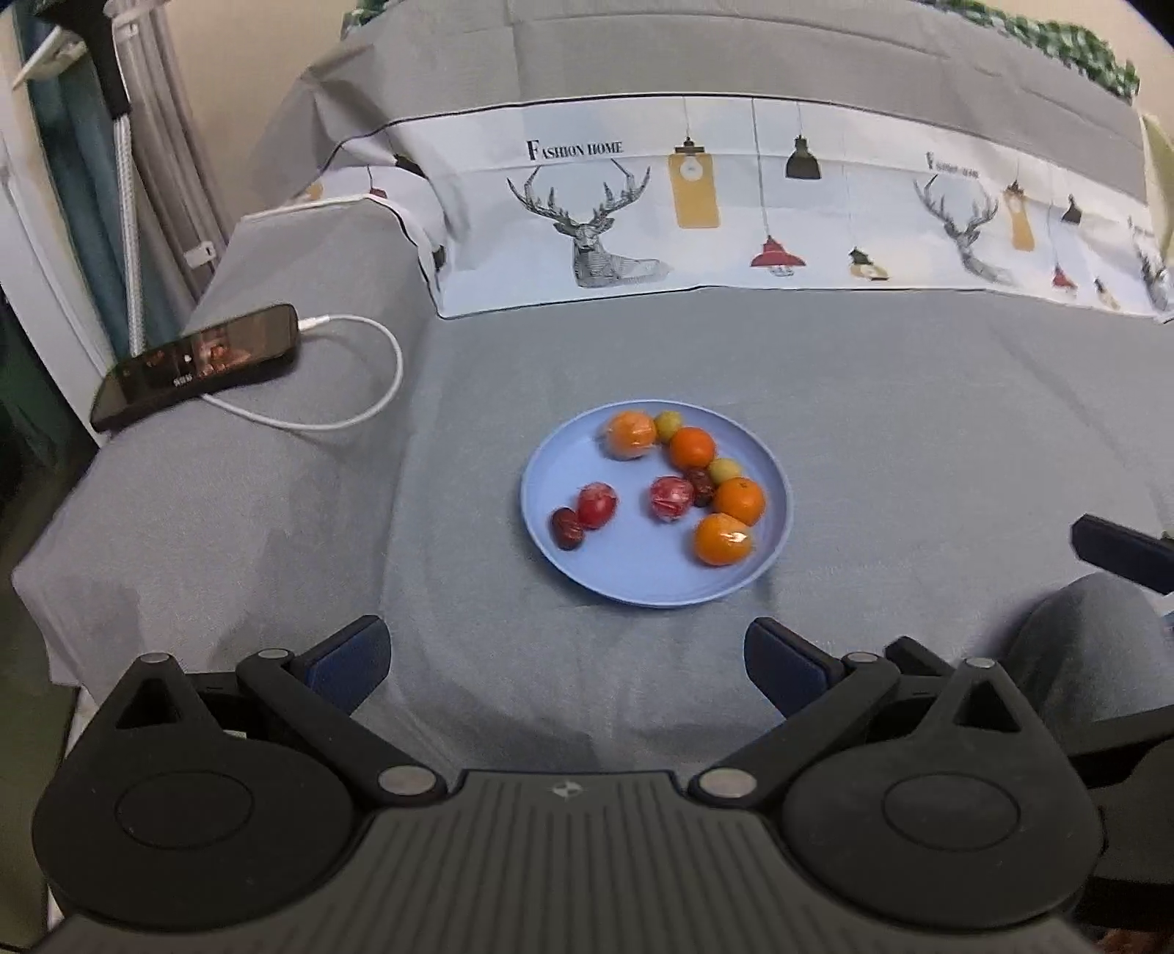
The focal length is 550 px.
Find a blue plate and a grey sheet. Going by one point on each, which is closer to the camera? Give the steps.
Blue plate: at (637, 561), depth ≈ 38.0 cm
Grey sheet: at (943, 432), depth ≈ 44.3 cm
Compare the depths: 38.0 < 44.3
Answer: blue plate
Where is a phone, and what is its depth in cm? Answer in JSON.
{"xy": [250, 349], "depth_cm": 30.6}
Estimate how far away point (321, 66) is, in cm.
52.8
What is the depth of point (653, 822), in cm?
5.3
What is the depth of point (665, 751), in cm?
30.0
